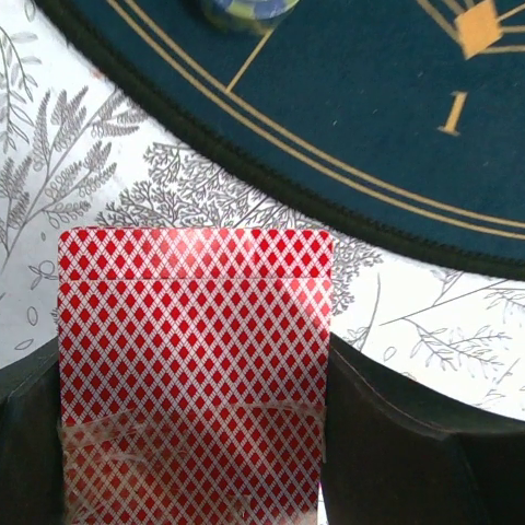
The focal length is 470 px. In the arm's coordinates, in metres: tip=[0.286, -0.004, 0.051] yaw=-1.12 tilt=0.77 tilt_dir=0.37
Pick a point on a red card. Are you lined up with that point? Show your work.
Red card: at (195, 305)
Going straight down, the gripper lands at: (202, 326)
Gap right in the image: about -0.004 m
Gap up in the image: about 0.015 m
Image right, in the arm's axes = (cos(yaw), sin(yaw)) = (cos(-1.12), sin(-1.12)) = (0.436, -0.900)
Image up, in the arm's axes = (-sin(yaw), cos(yaw)) = (0.900, 0.436)
Move = gap right * image right + gap up * image up = -0.004 * (0.436, -0.900) + 0.015 * (0.900, 0.436) = (0.012, 0.010) m
Target = tip + move = (0.286, -0.004) + (0.012, 0.010) = (0.298, 0.006) m
Length of the move = sqrt(0.012^2 + 0.010^2) = 0.016 m
Lined up (within 0.02 m)? 0.016 < 0.02, so yes
